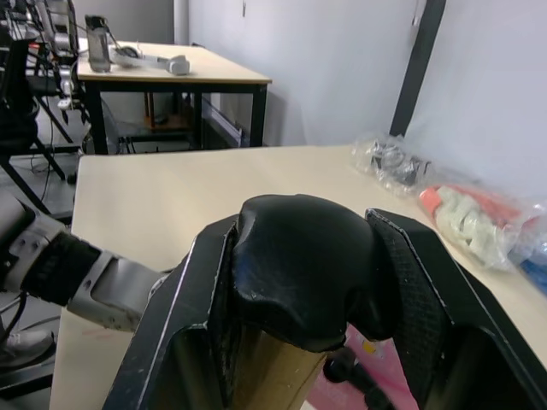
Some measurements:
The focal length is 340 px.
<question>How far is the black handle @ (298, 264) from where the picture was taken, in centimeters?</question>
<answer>6.9 centimeters</answer>
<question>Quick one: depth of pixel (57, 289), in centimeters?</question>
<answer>29.2 centimeters</answer>
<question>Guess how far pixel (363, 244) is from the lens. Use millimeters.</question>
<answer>77 millimeters</answer>
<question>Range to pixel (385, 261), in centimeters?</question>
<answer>7.7 centimeters</answer>
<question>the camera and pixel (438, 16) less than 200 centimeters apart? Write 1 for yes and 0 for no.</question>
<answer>1</answer>
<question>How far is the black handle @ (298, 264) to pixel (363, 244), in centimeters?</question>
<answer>1.8 centimeters</answer>
